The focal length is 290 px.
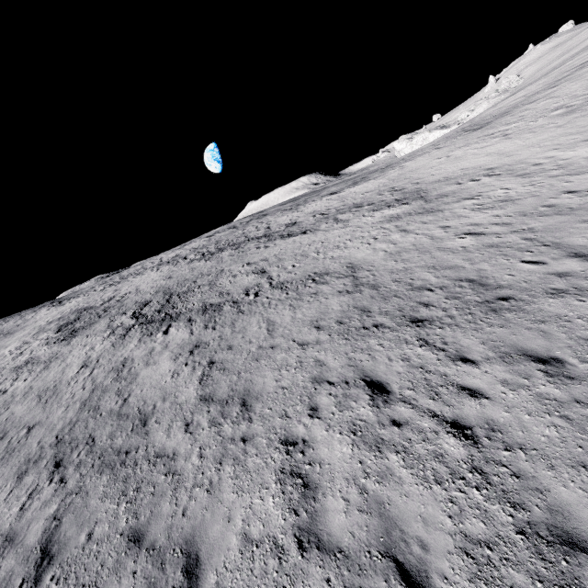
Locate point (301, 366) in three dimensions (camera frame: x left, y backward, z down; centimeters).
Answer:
(-27, -1023, 251)

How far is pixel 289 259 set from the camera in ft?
69.8

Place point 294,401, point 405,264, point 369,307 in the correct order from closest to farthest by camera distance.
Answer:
1. point 294,401
2. point 369,307
3. point 405,264

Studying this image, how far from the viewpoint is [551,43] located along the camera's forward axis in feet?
247

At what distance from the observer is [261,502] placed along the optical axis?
6578 millimetres

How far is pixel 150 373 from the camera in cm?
1340

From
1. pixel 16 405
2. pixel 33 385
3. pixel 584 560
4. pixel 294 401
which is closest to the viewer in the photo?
pixel 584 560

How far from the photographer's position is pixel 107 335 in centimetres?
2056

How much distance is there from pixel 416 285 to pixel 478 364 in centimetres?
487

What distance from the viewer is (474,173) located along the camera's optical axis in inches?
853

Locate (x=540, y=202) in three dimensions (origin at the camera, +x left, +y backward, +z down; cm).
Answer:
(-1191, -1420, -441)

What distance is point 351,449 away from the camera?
696 cm

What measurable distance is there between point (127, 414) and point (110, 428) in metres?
0.65

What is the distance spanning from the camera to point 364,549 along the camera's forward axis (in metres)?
5.26

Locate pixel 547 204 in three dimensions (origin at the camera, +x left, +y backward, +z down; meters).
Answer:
(-11.90, -13.82, -4.21)

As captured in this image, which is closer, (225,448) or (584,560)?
(584,560)

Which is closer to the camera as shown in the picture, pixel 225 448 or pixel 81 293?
pixel 225 448

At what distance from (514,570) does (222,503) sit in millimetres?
5597

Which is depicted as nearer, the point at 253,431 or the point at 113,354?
the point at 253,431

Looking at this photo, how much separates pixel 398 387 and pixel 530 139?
2555 cm

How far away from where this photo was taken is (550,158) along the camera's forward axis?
18078mm

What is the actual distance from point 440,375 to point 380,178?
111ft

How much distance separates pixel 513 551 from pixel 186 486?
6935 mm
